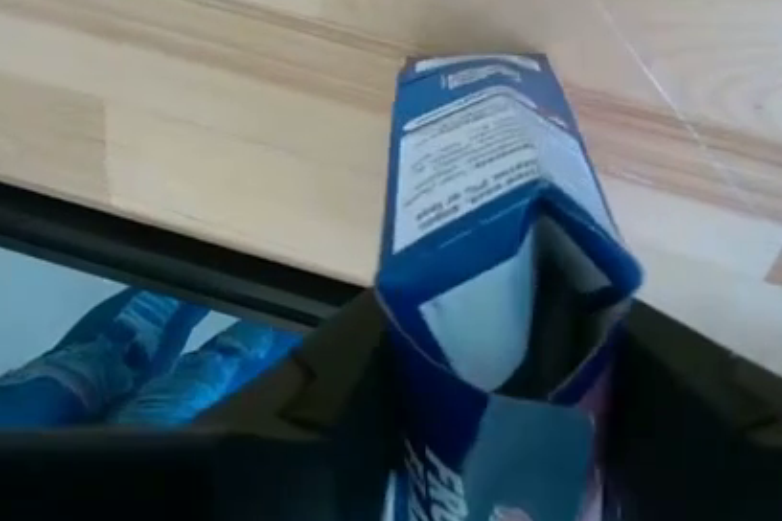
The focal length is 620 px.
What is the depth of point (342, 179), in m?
0.215
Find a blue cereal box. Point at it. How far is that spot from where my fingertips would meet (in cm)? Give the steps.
Where the fingertips would meet: at (498, 302), depth ≈ 10.9 cm
Blue cereal box: at (510, 271), depth ≈ 8.4 cm
Forward = object depth - fingertip depth = 8.4 - 10.9 = -2.5 cm
Right of the fingertips ≈ -0.1 cm
Down from the fingertips ≈ -0.9 cm
Total distance = √(forward² + right² + down²) = √((-2.5)² + (-0.1)² + (-0.9)²) = 2.7 cm
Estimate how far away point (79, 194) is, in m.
0.240
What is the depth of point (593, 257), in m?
0.083
